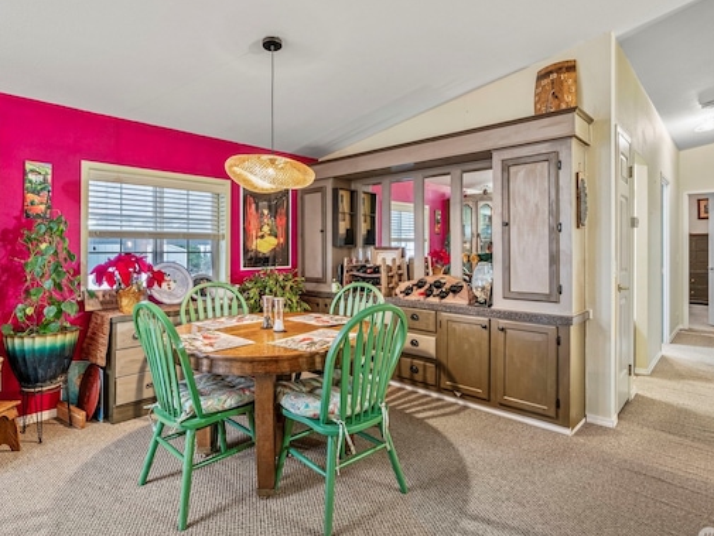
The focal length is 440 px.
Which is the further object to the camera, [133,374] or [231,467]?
[133,374]

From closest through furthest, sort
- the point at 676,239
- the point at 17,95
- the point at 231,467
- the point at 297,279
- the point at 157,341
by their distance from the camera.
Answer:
the point at 157,341
the point at 231,467
the point at 17,95
the point at 297,279
the point at 676,239

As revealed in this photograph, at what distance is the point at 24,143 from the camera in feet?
10.1

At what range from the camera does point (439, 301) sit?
3.65 meters

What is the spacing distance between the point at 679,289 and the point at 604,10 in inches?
213

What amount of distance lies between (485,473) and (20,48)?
142 inches

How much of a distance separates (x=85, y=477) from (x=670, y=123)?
22.0ft

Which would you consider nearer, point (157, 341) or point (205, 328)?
point (157, 341)

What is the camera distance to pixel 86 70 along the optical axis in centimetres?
280

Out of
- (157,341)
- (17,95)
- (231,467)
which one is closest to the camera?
(157,341)

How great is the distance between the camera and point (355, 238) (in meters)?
4.80

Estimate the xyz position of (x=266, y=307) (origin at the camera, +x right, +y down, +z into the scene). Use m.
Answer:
(-0.57, 0.25, 2.78)

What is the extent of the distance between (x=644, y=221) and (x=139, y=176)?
4827mm

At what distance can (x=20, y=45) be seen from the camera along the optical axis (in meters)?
2.48

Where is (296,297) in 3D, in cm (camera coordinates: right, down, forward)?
(-61, 29, 436)

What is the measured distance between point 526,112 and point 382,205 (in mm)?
1622

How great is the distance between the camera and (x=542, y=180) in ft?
10.1

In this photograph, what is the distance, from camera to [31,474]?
244 centimetres

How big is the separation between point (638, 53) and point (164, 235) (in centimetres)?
426

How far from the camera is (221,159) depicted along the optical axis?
4.30 metres

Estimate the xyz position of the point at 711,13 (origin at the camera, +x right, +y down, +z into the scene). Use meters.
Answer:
(2.40, -1.73, 2.98)

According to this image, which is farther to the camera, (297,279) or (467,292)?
(297,279)

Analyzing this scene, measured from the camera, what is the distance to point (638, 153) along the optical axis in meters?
4.04
